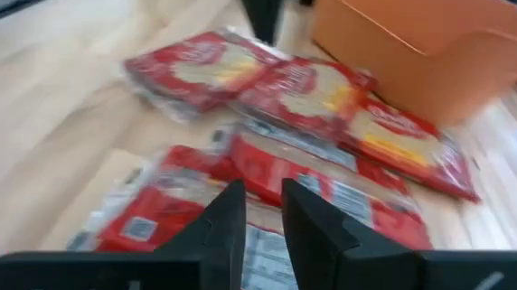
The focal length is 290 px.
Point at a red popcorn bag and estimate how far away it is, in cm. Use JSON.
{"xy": [390, 135], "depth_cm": 29.3}
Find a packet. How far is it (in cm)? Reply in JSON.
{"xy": [192, 74], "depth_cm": 29.1}
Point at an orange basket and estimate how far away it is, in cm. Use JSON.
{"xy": [418, 28], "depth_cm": 47.3}
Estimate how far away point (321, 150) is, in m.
0.253
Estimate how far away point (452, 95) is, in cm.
31.3
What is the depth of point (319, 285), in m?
0.073
